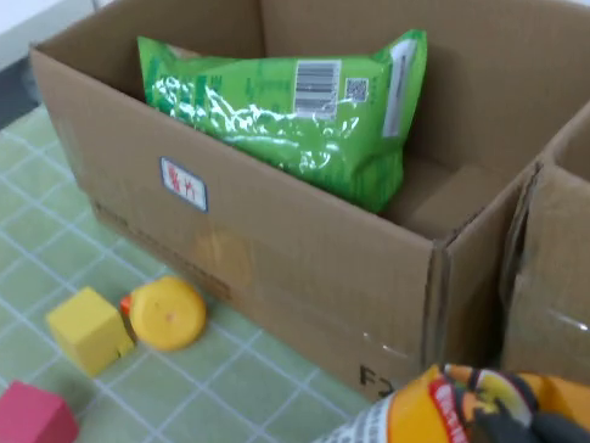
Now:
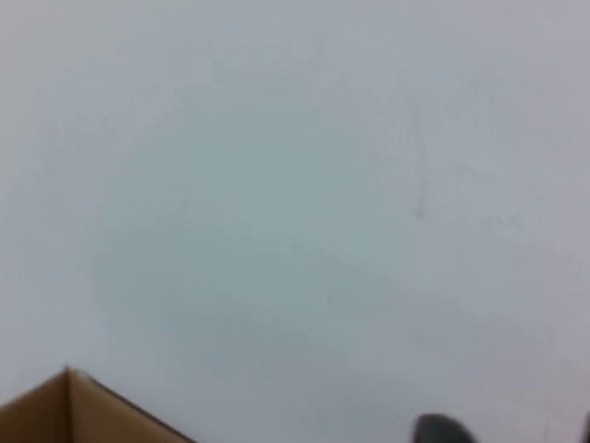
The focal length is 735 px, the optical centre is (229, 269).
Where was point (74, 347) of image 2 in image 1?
out of view
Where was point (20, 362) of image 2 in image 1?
out of view
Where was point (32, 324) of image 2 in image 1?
out of view
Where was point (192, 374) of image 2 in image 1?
out of view
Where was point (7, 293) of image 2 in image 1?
out of view
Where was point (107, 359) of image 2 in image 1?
out of view
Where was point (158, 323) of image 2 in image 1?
out of view
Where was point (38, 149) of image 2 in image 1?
out of view
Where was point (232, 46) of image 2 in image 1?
out of view
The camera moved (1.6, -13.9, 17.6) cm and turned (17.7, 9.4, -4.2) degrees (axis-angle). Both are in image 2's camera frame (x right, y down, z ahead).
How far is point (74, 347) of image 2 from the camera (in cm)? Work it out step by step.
Match in image 1: out of view, so can't triangulate
Depth by eye ≈ 41.5 cm
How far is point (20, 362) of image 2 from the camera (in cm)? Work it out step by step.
Match in image 1: out of view, so can't triangulate
Depth by eye ≈ 46.1 cm
